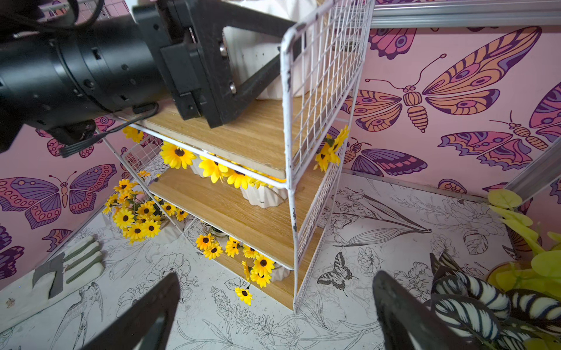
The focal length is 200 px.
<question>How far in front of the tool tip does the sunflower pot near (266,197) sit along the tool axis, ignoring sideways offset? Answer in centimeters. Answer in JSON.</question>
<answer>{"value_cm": 16.6}</answer>
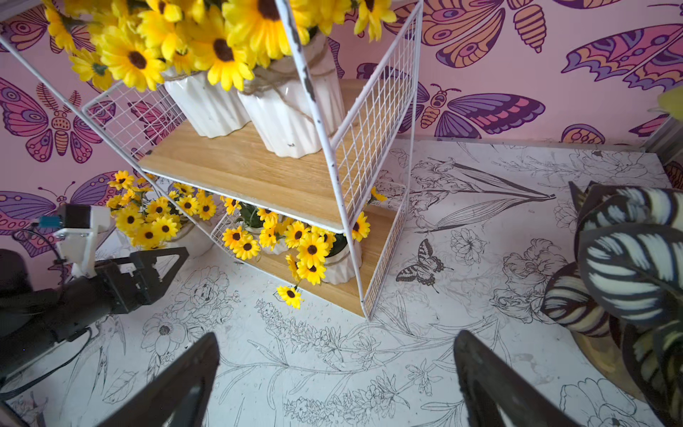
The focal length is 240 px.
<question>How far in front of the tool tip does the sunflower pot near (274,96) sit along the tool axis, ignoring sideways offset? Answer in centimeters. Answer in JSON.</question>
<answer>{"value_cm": 14.1}</answer>
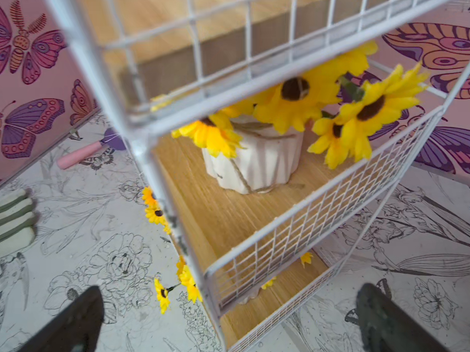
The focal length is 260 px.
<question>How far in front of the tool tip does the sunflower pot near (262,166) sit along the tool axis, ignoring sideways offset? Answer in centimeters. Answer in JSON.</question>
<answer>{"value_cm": 11.3}</answer>
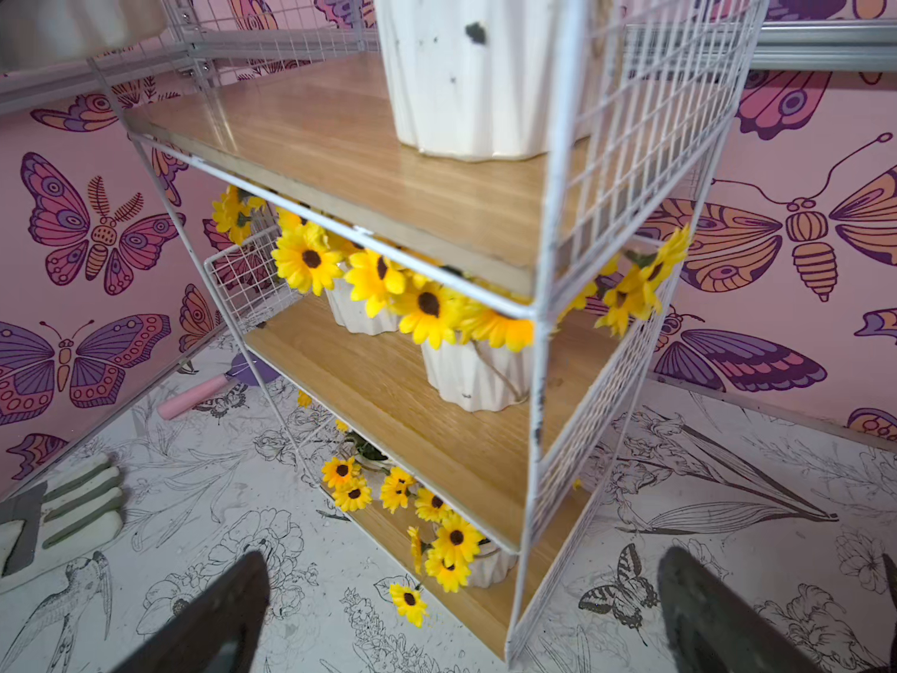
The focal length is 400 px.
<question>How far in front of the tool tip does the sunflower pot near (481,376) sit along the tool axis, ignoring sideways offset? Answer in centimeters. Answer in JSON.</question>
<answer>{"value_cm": 16.1}</answer>
